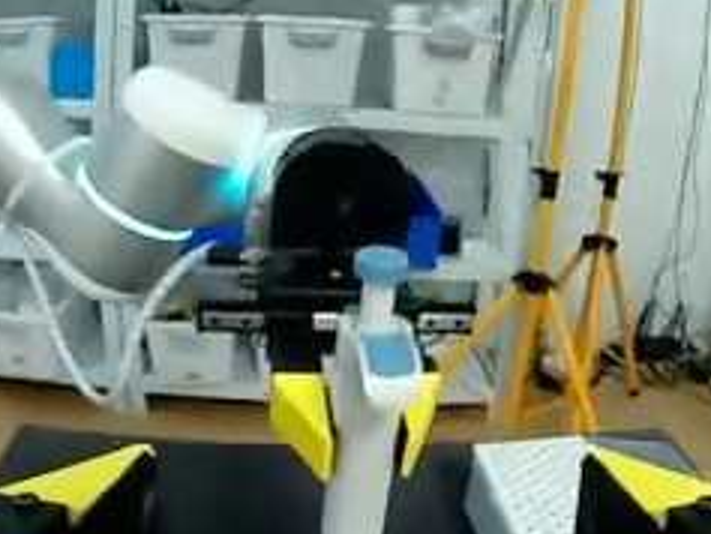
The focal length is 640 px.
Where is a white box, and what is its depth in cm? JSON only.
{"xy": [310, 49], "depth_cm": 158.0}
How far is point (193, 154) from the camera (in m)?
0.406
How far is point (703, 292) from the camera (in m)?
2.507
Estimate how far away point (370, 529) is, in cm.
22.8
